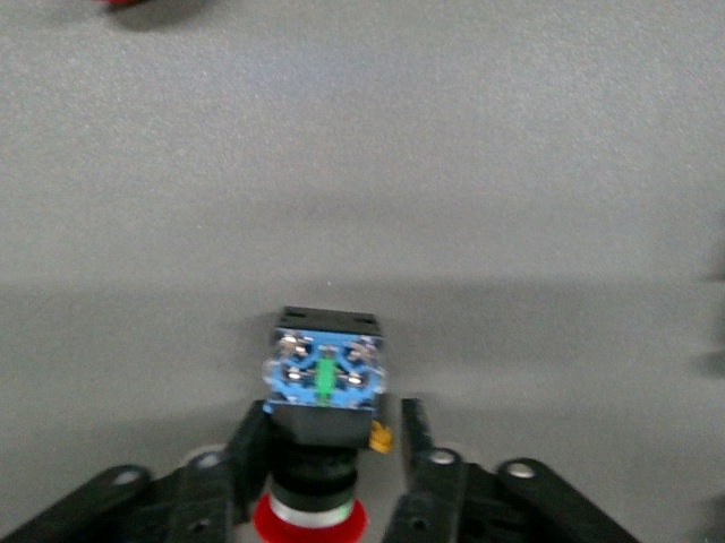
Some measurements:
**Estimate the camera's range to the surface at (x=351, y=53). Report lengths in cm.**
14.6 cm

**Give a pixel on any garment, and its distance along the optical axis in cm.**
garment not visible

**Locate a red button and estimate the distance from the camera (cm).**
(x=316, y=451), 13.5 cm

